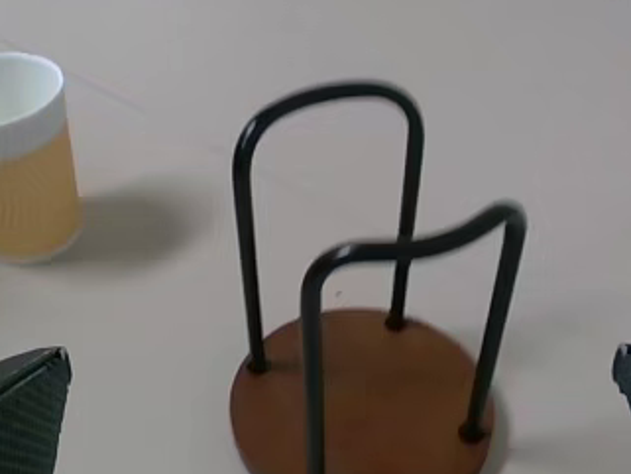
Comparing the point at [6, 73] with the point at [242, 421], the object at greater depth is the point at [6, 73].
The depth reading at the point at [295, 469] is 0.28 metres.
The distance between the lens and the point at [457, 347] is 0.33 metres.
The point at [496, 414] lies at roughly 0.31 metres from the camera.
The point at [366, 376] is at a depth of 0.31 metres.
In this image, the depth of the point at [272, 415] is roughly 0.30 metres.
